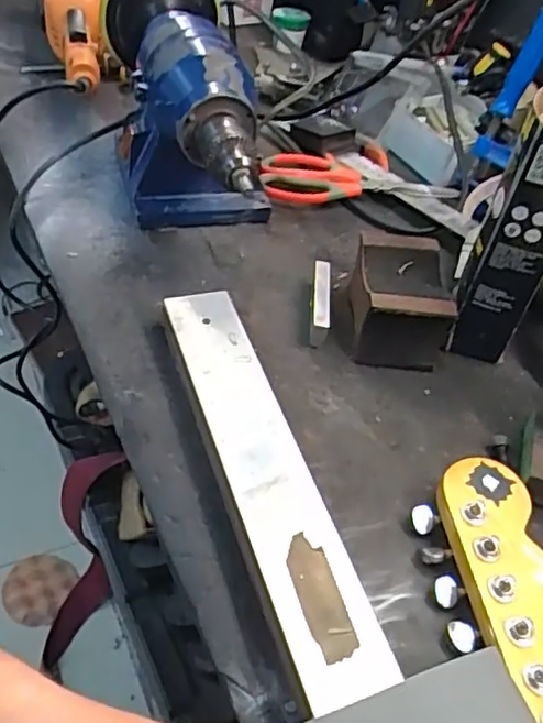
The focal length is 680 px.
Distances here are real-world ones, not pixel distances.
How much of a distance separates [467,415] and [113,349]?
0.883 ft

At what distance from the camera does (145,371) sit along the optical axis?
49.3 cm

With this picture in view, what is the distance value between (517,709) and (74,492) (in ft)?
2.11

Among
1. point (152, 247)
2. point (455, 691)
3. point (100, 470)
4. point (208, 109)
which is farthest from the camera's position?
point (100, 470)

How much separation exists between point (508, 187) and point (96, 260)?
33.5 cm

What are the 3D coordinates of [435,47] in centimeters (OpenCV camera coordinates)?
(20.4, -38.9, 85.2)

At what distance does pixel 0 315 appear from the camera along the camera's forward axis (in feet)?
5.09

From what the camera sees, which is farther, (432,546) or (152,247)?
(152,247)

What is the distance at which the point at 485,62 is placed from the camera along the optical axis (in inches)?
31.27

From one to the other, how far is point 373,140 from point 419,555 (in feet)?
1.62

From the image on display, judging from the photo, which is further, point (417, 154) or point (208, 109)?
point (417, 154)

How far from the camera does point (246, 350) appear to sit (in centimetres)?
48.3

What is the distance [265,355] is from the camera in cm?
52.4

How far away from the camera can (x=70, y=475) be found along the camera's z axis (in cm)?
85.3

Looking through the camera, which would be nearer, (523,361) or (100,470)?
(523,361)

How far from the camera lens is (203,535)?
40.8 centimetres

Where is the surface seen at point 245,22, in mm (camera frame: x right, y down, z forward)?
(-40, -514, 1034)

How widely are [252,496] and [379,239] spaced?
253mm

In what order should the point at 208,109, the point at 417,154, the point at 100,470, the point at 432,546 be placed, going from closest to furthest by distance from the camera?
the point at 432,546, the point at 208,109, the point at 417,154, the point at 100,470

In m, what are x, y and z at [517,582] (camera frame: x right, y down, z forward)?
(0.136, 0.123, 0.377)

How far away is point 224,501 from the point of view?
41.1cm

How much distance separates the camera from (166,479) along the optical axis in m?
0.43

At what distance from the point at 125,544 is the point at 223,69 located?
0.52 meters
